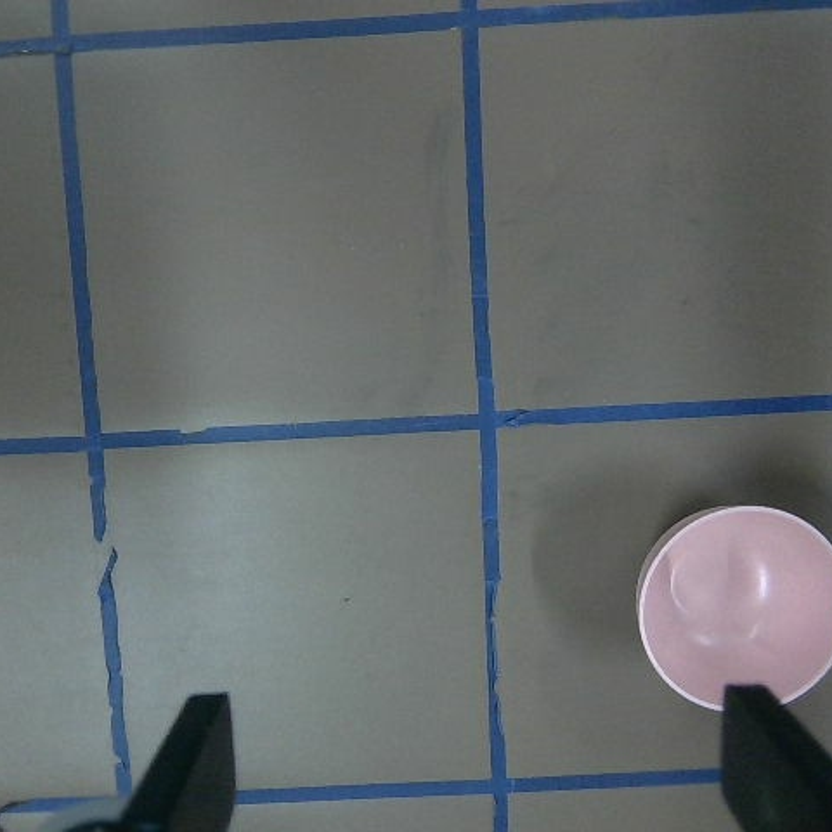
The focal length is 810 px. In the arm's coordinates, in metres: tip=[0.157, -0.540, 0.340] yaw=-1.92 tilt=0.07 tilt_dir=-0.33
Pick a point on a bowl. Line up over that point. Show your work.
Bowl: pixel (744, 605)
Where the gripper would land: (438, 492)
Offset right in the image ≈ 0.187 m
Offset up in the image ≈ -0.075 m
Image right, in the arm's axes = (cos(yaw), sin(yaw)) = (cos(-1.92), sin(-1.92)) = (-0.342, -0.940)
Image up, in the arm's axes = (-sin(yaw), cos(yaw)) = (0.940, -0.342)
Move = offset right * image right + offset up * image up = 0.187 * (-0.342, -0.940) + (-0.075) * (0.940, -0.342) = (-0.134, -0.150) m
New position = tip + move = (0.157, -0.540) + (-0.134, -0.150) = (0.023, -0.690) m
Distance to move = sqrt((-0.134)^2 + (-0.150)^2) = 0.201 m
Lined up already (within 0.02 m)? 0.201 >= 0.02, so no
